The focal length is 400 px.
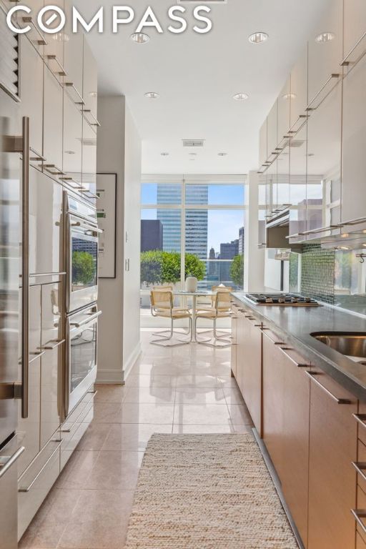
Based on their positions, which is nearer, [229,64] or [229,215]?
[229,64]

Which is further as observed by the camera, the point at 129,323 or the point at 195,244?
the point at 195,244

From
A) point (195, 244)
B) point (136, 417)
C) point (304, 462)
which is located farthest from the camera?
point (195, 244)

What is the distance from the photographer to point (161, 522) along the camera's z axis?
1.86 metres

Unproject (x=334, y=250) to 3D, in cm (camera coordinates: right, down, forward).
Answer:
(115, -18, 300)

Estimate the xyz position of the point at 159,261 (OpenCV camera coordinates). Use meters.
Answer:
(-0.48, -0.27, 8.22)

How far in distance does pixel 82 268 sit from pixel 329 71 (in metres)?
1.86

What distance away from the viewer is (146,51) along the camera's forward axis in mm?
3234

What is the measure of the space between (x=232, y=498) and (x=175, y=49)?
3.22 metres

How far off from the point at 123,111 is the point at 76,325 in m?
2.72

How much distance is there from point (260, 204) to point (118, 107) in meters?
1.86

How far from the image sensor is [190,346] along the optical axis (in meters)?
6.16

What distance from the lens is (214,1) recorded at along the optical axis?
8.27 feet

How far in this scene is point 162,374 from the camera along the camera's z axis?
453cm

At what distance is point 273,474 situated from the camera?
2.27 meters

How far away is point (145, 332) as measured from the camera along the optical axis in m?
7.29

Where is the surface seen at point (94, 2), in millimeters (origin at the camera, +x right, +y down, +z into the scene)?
(-588, -1810, 2639)

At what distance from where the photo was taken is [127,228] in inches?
178

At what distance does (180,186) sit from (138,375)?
4769mm

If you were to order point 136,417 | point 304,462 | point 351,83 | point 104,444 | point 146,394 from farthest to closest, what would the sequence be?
point 146,394, point 136,417, point 104,444, point 351,83, point 304,462

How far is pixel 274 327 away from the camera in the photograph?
2.11 m

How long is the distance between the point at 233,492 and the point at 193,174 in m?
6.69

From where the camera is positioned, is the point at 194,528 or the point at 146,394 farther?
the point at 146,394
